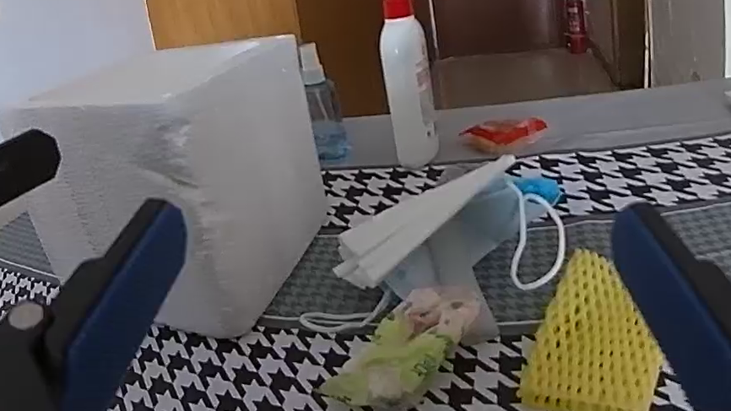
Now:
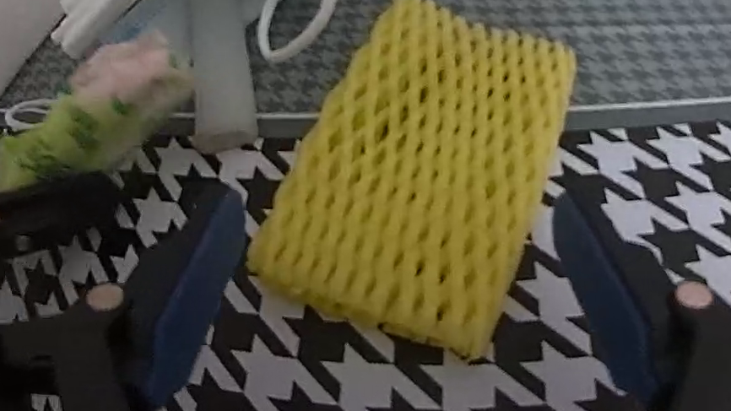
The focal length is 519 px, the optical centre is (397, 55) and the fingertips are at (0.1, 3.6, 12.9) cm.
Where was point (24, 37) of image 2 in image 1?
[285, 266]
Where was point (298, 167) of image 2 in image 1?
[539, 344]
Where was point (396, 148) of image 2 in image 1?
[588, 330]
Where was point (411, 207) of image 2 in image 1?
[602, 356]
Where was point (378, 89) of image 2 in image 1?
[575, 303]
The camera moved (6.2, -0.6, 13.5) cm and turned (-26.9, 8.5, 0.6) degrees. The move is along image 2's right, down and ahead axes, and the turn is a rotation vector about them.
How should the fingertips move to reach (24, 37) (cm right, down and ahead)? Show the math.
Same point in image 1: (285, 266)
Lens distortion: too large to triangulate
Depth by eye ≈ 21.8 cm
Right of the camera ≈ -19.3 cm
Down from the camera ≈ -0.9 cm
Offset = (right, down, depth) - fingertips = (-19.3, -0.9, 21.8) - (0.1, 3.6, 12.9) = (-19.4, -4.5, 8.9) cm
Would the fingertips close on that exact spot? no
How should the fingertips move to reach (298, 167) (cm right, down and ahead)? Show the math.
Same point in image 1: (539, 344)
Lens distortion: too large to triangulate
Depth by eye ≈ 14.1 cm
Right of the camera = (x - centre x) × depth / focal length = (298 - 397) × 14.1 / 519 = -2.7 cm
Down from the camera = (y - centre y) × depth / focal length = (167 - 55) × 14.1 / 519 = 3.0 cm
Offset = (right, down, depth) - fingertips = (-2.7, 3.0, 14.1) - (0.1, 3.6, 12.9) = (-2.8, -0.6, 1.2) cm
Would the fingertips close on that exact spot? maybe
